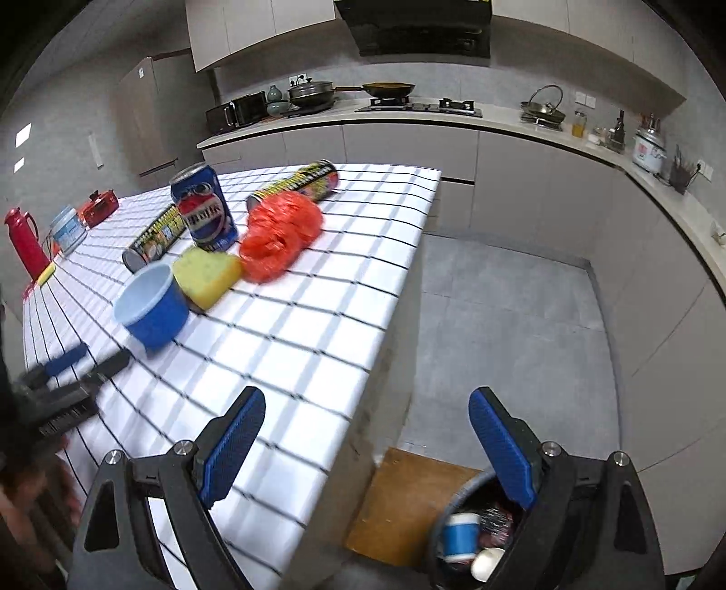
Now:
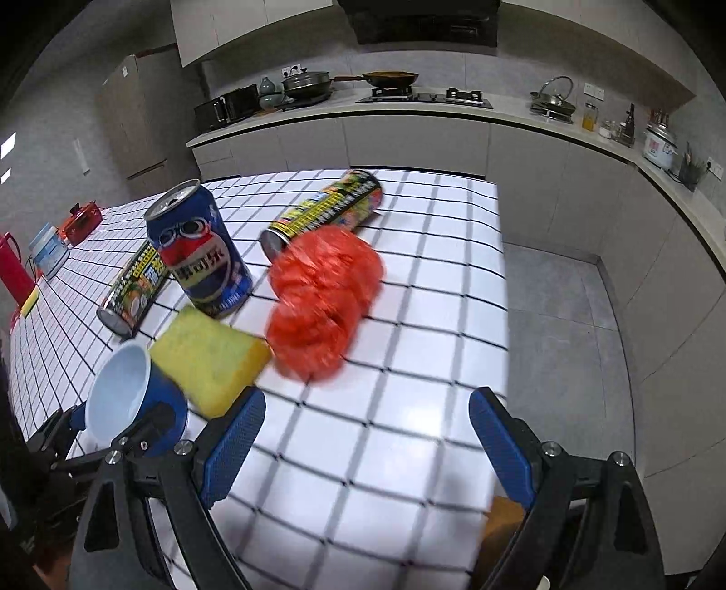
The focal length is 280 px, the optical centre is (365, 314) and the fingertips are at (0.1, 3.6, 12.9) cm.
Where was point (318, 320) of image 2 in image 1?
[270, 240]
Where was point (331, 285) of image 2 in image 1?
[281, 220]
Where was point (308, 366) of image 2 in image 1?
[261, 270]
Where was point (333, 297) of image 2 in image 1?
[281, 227]
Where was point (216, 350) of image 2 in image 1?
[209, 266]
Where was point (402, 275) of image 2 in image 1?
[339, 225]
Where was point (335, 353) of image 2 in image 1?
[279, 262]
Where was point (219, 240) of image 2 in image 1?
[218, 200]
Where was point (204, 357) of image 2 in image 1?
[201, 270]
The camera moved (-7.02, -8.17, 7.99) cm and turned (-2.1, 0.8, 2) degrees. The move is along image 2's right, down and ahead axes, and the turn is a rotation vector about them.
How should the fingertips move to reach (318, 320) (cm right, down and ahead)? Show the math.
In image 1: (270, 240)
Lens distortion: too large to triangulate
Depth by eye ~ 17.3 cm
Right of the camera = (x - centre x) * depth / focal length = (318 - 365) * 17.3 / 280 = -2.9 cm
Down from the camera = (y - centre y) * depth / focal length = (320 - 314) * 17.3 / 280 = 0.4 cm
Offset = (right, down, depth) - fingertips = (-2.9, 0.4, 17.3) - (0.1, 3.6, 12.9) = (-3.0, -3.2, 4.4) cm
Is that point where the fingertips would close? no
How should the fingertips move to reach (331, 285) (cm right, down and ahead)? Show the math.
In image 1: (281, 220)
Lens distortion: too large to triangulate
Depth by eye ~ 17.7 cm
Right of the camera = (x - centre x) * depth / focal length = (331 - 365) * 17.7 / 280 = -2.1 cm
Down from the camera = (y - centre y) * depth / focal length = (285 - 314) * 17.7 / 280 = -1.8 cm
Offset = (right, down, depth) - fingertips = (-2.1, -1.8, 17.7) - (0.1, 3.6, 12.9) = (-2.2, -5.4, 4.8) cm
Is that point where the fingertips would close? no
